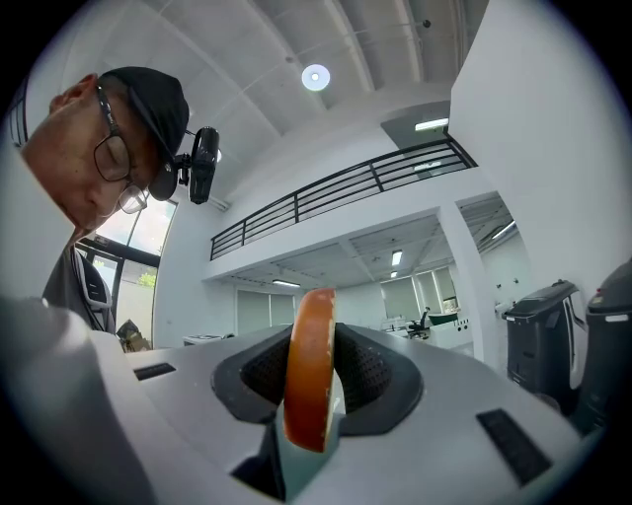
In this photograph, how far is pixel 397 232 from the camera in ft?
8.53

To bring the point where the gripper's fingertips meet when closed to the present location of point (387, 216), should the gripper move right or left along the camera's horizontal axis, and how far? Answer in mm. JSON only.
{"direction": "right", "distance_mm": 897}

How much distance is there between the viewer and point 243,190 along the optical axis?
393.5 cm

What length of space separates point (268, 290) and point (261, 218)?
3.47 meters

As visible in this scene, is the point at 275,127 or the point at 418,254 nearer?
the point at 275,127

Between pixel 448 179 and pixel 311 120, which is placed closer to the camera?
pixel 448 179

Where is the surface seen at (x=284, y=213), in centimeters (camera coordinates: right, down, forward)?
(-63.6, -73.8, 281.1)

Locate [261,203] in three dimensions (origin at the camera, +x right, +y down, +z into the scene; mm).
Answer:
(-1384, -1173, 3431)

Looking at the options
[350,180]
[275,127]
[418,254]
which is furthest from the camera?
[418,254]

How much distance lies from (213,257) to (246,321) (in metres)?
2.26

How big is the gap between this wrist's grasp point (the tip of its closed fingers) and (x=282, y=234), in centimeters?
242.5

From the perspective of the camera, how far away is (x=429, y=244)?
10.935 feet

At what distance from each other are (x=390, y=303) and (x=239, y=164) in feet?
26.24

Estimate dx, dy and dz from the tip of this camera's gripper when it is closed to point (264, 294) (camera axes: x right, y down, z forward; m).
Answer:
(-2.031, 1.596, 5.270)

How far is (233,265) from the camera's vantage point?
2.84 metres

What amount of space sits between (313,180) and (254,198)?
69.76 inches

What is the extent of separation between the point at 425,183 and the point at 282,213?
2447 millimetres

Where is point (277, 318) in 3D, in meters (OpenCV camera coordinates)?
(-1.621, 2.742, 5.686)

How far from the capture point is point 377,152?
94.77 inches

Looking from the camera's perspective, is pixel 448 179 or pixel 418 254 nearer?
pixel 448 179

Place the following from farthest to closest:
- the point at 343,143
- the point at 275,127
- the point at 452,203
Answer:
the point at 275,127 → the point at 343,143 → the point at 452,203

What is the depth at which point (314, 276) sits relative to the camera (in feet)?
16.09

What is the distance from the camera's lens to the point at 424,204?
1584mm

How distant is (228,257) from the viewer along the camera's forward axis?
2.99 meters

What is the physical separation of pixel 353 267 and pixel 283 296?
3612mm

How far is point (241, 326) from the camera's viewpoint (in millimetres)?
4073

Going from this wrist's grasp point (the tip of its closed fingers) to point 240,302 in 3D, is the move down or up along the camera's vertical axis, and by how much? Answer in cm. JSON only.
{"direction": "down", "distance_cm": 159.3}
